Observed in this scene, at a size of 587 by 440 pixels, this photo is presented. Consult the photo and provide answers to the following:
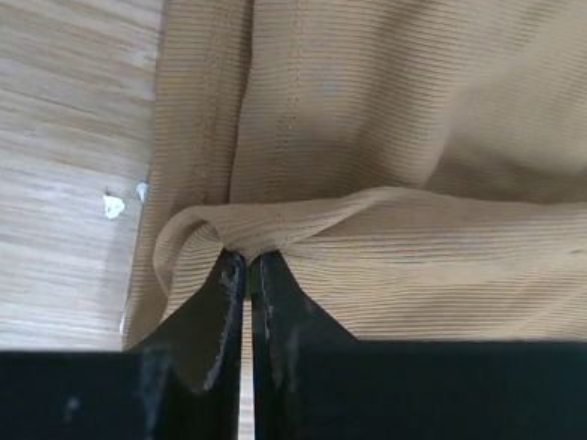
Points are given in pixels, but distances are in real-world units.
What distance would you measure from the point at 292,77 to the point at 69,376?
144mm

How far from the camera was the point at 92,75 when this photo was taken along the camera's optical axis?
15.2cm

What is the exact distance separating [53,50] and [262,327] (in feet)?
0.327

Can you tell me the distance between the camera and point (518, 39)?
184mm

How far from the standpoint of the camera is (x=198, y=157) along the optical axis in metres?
0.172

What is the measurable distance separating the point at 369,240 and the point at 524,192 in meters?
0.078

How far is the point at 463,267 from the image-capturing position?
198mm

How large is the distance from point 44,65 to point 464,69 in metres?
0.120

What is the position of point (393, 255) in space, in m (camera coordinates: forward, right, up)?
(0.182, 0.030, -0.010)

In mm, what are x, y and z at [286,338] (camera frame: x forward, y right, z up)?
(84, -1, -17)

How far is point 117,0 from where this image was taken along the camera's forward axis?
0.474ft

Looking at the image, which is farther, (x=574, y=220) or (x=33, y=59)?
(x=574, y=220)

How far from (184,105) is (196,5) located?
28mm

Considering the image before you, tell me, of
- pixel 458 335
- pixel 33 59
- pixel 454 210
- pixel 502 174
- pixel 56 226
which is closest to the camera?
pixel 33 59

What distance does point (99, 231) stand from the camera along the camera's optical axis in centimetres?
17.6

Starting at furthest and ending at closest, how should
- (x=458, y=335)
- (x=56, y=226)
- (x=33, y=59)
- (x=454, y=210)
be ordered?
1. (x=458, y=335)
2. (x=454, y=210)
3. (x=56, y=226)
4. (x=33, y=59)

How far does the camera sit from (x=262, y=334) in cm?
8.7

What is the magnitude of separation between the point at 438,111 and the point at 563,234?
0.224ft

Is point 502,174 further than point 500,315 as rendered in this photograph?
No

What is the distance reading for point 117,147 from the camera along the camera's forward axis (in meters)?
0.164

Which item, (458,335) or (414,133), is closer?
(414,133)

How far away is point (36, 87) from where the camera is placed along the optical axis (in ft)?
0.489

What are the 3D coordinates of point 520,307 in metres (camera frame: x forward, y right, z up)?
(0.237, 0.089, -0.034)
